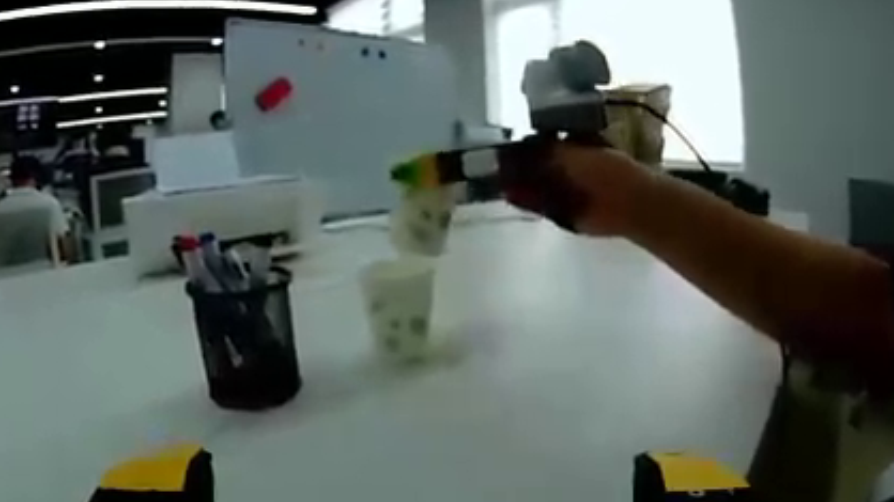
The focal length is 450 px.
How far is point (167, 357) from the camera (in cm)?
41.6
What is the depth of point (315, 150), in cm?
131.6
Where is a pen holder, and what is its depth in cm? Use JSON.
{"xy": [249, 344], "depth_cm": 31.8}
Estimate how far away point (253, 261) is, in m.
0.317
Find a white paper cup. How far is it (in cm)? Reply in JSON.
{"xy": [396, 285], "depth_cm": 38.3}
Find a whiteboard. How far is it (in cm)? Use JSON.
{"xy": [371, 103], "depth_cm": 142.2}
